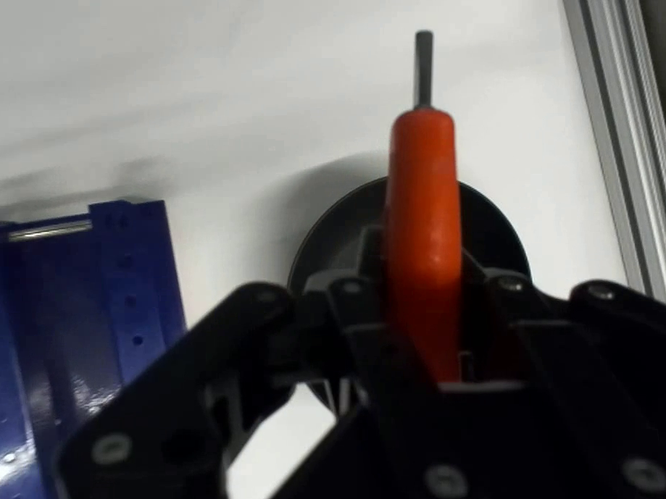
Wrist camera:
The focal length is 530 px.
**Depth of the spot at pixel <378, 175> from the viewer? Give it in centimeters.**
It's 39.3 centimetres away.

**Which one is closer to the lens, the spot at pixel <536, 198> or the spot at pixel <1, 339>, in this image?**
The spot at pixel <1, 339> is closest.

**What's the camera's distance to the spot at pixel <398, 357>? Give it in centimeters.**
Approximately 9.3 centimetres.

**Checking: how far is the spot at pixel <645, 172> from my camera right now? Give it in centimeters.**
That's 45.2 centimetres.

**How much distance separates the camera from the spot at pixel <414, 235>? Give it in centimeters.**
The depth is 13.7 centimetres.

